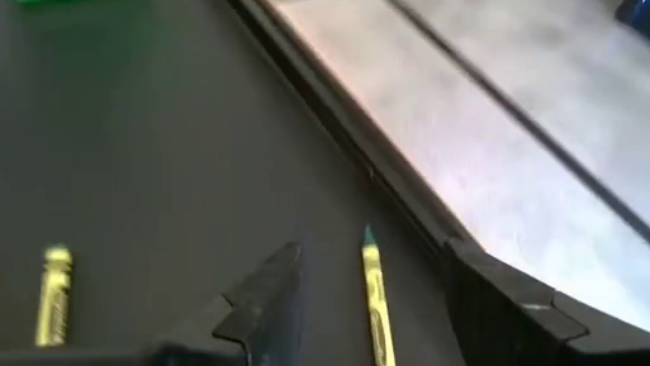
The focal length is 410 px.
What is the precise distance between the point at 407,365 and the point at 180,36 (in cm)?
26.3

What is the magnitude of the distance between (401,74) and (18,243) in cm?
155.9

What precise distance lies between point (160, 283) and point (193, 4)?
0.226 meters

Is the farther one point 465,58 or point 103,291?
point 465,58

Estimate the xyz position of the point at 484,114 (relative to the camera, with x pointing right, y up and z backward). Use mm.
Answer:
(611, 261, -1564)

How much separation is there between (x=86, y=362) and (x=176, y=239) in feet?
0.602

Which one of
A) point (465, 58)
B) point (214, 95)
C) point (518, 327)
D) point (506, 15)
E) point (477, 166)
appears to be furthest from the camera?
point (506, 15)

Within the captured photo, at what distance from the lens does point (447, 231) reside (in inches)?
8.70

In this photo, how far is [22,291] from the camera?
18.7 centimetres

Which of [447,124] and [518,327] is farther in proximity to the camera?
[447,124]

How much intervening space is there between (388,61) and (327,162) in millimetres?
1494

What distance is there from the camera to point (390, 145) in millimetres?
251

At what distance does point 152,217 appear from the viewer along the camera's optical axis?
0.712 feet

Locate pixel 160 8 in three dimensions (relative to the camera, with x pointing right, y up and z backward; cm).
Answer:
(-12.4, 13.2, -31.6)

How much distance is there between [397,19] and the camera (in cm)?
183.2

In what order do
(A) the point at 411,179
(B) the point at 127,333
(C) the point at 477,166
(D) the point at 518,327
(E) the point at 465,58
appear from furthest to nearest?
(E) the point at 465,58
(C) the point at 477,166
(A) the point at 411,179
(B) the point at 127,333
(D) the point at 518,327

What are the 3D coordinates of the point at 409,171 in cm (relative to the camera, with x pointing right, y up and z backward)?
(5.0, 0.7, -23.9)

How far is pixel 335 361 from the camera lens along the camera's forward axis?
188 millimetres

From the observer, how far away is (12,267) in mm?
192

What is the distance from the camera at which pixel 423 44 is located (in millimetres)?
1757

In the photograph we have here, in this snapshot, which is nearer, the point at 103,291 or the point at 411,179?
the point at 103,291

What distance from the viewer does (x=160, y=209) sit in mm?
220

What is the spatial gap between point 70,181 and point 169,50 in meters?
0.118
